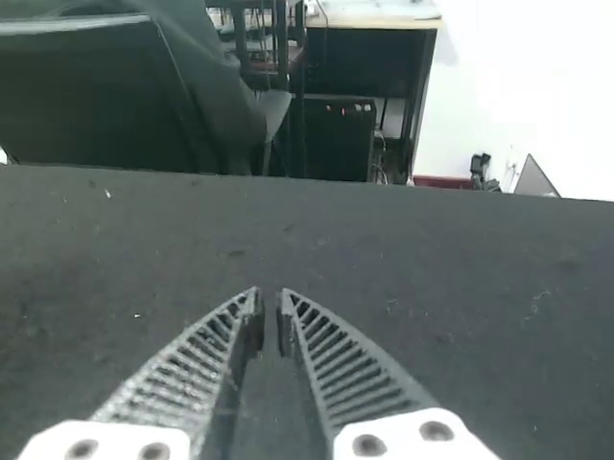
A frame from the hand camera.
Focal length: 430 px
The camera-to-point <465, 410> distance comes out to 23.6 cm.
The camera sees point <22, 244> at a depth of 36.4 cm.
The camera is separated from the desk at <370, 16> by 123.4 cm.
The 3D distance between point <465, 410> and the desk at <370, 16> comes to 122.0 cm.
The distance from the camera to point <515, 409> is 23.5 cm.
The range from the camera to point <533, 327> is 27.6 cm.
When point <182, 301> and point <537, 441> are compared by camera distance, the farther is point <182, 301>.
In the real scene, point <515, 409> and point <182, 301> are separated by 21.6 cm, point to point.
